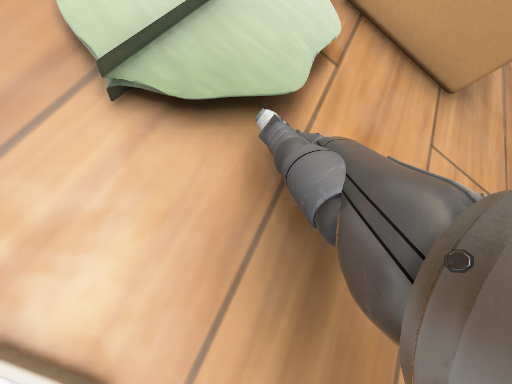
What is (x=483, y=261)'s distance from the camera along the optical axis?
3.6 centimetres

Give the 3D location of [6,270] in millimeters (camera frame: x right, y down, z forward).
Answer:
(-113, 36, 111)

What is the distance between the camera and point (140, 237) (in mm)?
136

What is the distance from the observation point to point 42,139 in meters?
0.130

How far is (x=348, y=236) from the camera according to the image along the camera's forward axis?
2.54 inches

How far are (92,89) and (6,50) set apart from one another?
0.044m

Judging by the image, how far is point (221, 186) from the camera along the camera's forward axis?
16.3 centimetres

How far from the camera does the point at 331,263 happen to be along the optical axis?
0.181 m

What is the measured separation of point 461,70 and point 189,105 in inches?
12.85

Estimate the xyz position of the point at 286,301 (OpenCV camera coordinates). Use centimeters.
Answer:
(2.0, 7.1, 15.9)

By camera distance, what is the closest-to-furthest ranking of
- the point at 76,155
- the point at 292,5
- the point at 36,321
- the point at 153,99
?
the point at 36,321
the point at 76,155
the point at 153,99
the point at 292,5

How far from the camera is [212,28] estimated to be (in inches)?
6.69

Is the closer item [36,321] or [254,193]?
[36,321]

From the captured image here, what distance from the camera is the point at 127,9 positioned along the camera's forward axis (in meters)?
0.157

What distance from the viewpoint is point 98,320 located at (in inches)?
4.68

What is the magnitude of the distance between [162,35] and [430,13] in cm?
28.3

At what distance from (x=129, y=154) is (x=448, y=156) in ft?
1.082

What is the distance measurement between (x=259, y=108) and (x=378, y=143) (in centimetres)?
12.8

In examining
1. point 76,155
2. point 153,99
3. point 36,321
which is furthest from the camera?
point 153,99

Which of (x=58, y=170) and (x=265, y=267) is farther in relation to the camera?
(x=265, y=267)

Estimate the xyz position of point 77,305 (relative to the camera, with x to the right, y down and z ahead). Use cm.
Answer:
(-8.6, 5.4, 11.7)

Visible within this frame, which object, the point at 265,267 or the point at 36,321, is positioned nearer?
the point at 36,321
